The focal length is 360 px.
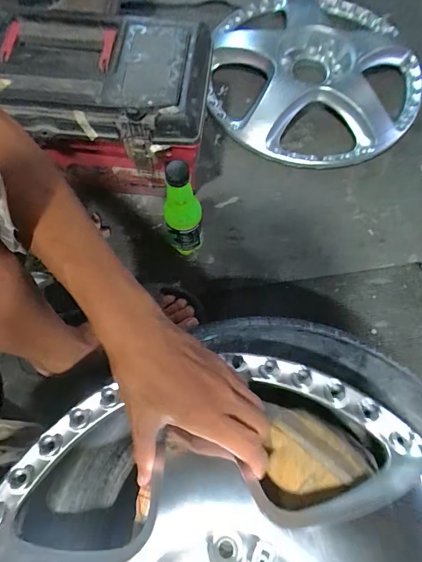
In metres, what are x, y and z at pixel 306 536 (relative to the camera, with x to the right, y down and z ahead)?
(0.068, 0.182, 0.261)

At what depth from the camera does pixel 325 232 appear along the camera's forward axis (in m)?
0.643

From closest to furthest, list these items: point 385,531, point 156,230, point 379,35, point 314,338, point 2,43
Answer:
point 385,531 < point 314,338 < point 2,43 < point 156,230 < point 379,35

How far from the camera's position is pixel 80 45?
1.737ft

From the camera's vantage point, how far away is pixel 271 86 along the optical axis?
2.178ft

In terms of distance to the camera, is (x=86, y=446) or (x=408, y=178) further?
(x=408, y=178)

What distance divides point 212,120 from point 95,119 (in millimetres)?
290

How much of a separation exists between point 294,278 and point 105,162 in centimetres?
36.3

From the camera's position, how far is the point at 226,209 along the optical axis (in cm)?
67.1

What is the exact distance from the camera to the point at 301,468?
33.2 centimetres

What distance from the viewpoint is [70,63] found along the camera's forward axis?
0.509m

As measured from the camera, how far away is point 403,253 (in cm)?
62.7

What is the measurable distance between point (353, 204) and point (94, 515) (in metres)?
0.613

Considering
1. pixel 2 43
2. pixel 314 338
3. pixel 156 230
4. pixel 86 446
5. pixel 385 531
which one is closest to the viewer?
pixel 385 531

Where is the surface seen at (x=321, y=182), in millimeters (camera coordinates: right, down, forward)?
(207, -184, 678)

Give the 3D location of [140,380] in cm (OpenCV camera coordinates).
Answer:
(-5.3, 7.5, 27.5)

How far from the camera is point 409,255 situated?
0.626 metres

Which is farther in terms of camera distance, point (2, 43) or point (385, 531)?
point (2, 43)

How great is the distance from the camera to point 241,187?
26.69 inches

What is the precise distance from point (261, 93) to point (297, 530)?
693 millimetres

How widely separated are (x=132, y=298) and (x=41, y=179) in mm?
121

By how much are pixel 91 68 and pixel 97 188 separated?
20.1cm

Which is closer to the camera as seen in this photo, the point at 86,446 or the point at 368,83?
the point at 86,446
